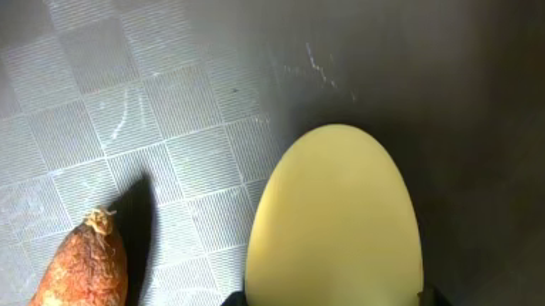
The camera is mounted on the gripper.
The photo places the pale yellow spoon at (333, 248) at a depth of 83 mm.
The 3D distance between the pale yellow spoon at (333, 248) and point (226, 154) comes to 28 mm.
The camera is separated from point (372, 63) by 84 mm.
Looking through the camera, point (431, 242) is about 90 mm away.
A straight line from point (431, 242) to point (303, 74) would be 42 mm long.
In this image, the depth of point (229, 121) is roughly 90 mm.
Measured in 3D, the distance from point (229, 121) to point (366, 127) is 26 mm.
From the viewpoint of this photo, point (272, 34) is 86 mm away.
